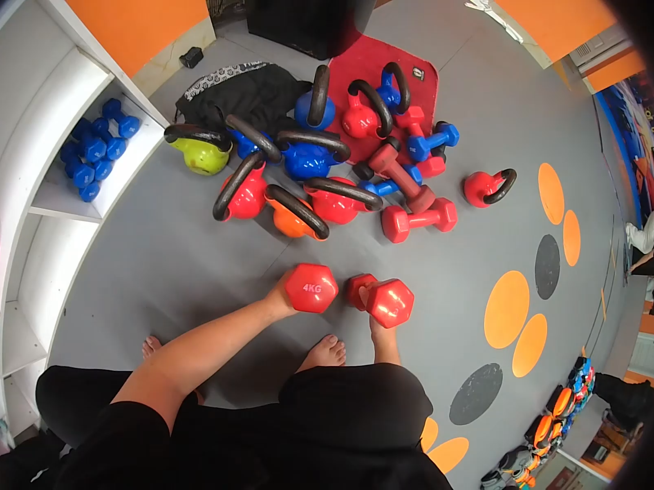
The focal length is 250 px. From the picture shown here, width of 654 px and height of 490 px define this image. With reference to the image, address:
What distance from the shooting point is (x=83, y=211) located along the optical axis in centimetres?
46.8

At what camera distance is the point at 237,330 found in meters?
0.357

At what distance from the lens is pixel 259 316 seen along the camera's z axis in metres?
0.400

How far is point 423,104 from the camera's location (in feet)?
2.332

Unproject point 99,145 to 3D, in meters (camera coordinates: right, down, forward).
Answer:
(-0.609, -0.278, 0.427)

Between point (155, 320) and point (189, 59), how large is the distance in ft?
2.648

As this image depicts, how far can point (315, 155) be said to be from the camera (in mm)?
551

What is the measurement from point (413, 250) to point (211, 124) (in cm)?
63.9

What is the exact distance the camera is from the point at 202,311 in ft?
1.893

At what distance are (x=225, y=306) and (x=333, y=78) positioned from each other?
0.731m

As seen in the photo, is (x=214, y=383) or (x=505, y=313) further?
(x=505, y=313)

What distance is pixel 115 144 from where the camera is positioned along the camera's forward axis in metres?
0.484

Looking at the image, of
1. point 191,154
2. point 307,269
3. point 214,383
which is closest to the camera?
point 307,269

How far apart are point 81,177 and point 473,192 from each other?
44.19 inches

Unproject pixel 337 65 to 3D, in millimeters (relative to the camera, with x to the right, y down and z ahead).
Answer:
(47, -575, 658)

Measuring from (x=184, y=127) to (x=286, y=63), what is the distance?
418mm

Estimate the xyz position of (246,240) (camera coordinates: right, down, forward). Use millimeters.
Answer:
(-197, -10, 594)

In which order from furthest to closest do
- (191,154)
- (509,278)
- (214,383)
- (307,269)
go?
(509,278), (214,383), (191,154), (307,269)

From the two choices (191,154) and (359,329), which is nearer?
(191,154)

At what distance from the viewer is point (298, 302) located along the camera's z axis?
0.424 m

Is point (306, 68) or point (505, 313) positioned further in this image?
point (505, 313)

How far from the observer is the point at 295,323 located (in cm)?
61.1

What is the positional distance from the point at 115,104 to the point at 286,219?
714mm
